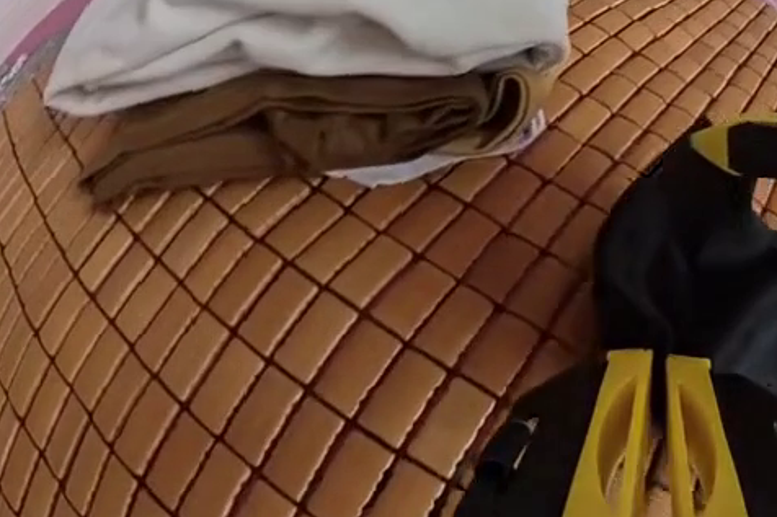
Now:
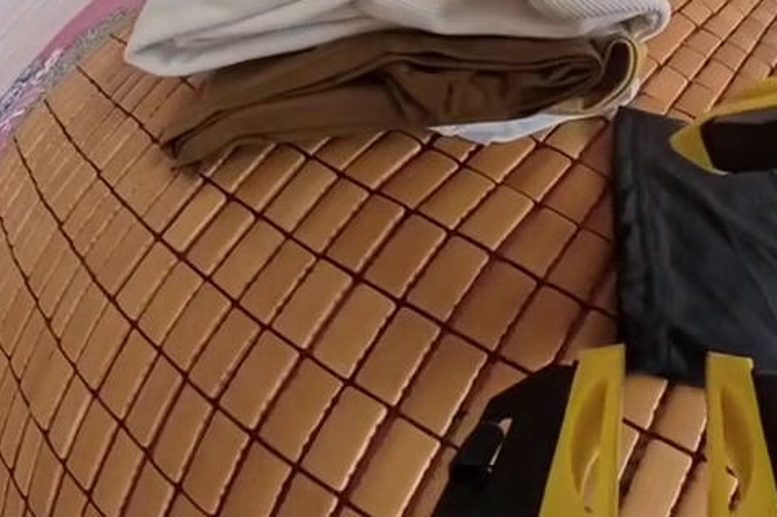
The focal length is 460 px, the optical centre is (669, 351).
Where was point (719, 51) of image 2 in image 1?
[654, 79]
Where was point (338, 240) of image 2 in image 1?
[220, 291]
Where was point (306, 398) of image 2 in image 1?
[181, 452]
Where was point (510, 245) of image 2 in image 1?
[379, 300]
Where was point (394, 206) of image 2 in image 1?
[272, 257]
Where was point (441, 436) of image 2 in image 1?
[297, 501]
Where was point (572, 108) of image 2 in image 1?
[462, 149]
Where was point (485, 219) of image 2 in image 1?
[357, 272]
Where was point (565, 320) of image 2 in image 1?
[428, 385]
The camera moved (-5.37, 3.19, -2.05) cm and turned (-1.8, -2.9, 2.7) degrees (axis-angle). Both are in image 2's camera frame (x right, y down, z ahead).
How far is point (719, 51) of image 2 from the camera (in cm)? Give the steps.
Same point in image 1: (654, 79)
Lens distortion: too large to triangulate
Depth by eye: about 38.0 cm
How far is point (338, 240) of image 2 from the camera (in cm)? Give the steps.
Same point in image 1: (220, 291)
Lens distortion: too large to triangulate
Depth by eye: about 20.2 cm
